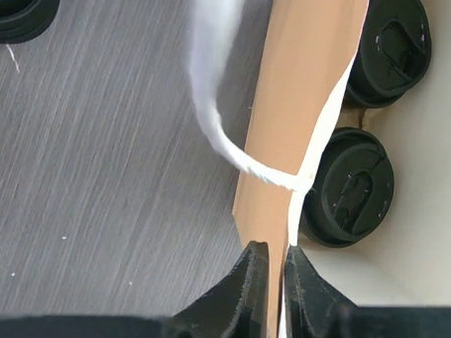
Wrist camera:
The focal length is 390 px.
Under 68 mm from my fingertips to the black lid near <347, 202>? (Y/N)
N
